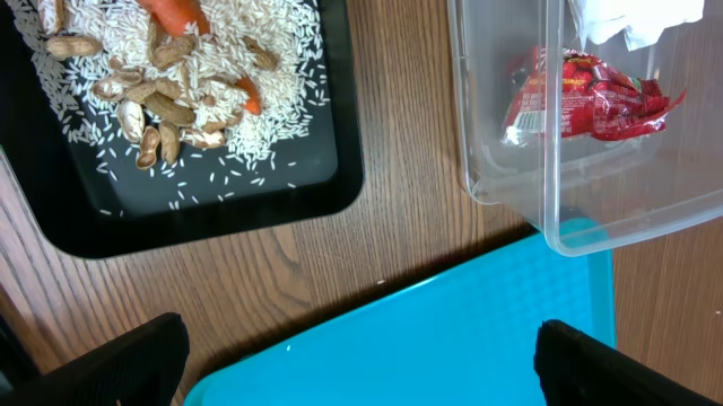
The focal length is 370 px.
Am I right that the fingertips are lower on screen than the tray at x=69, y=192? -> Yes.
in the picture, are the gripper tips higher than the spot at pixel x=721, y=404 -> Yes.
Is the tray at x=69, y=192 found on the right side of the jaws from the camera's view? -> No.
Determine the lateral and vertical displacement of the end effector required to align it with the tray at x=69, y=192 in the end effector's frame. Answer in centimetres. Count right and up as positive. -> [-18.2, -2.0]
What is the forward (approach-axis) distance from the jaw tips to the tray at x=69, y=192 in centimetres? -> 13.4
